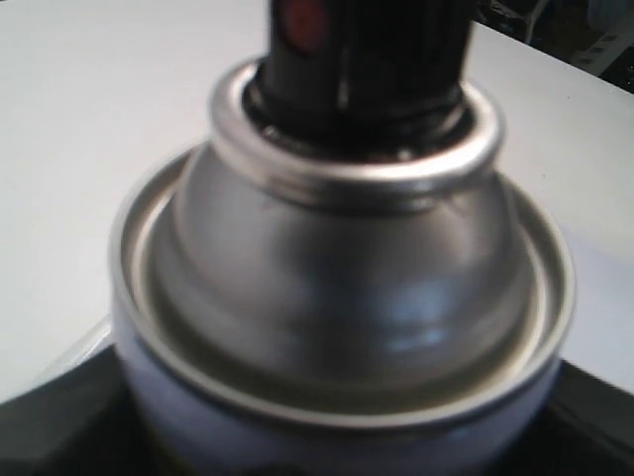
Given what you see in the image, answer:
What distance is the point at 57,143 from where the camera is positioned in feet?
0.85

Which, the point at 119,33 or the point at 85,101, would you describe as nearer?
the point at 85,101

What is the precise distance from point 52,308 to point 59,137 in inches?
4.33

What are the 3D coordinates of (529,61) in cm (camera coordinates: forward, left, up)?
(56.8, -24.7, 17.8)

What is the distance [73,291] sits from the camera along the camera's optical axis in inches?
7.88

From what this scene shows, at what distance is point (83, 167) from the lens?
0.824ft

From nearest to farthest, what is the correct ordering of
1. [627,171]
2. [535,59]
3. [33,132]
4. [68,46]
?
[33,132]
[68,46]
[627,171]
[535,59]

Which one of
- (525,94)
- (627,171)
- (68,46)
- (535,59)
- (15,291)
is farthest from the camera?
(535,59)

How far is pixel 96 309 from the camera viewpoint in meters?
0.20

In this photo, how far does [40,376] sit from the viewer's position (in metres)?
0.17

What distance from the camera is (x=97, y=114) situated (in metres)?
0.28

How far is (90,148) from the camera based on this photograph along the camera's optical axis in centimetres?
26.2

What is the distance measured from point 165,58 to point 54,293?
20.9 cm

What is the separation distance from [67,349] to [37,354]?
1.0 centimetres

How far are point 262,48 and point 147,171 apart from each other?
190 mm

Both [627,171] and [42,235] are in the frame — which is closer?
[42,235]

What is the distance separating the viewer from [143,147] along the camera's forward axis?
0.900 feet

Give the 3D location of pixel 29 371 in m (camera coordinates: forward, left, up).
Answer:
(0.172, 0.100, -0.054)

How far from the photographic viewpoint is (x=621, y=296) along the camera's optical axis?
0.30 metres

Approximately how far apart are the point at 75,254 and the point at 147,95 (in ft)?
0.44

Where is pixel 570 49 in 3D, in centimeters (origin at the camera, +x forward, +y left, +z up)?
(326.9, -169.0, 110.7)

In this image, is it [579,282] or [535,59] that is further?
[535,59]
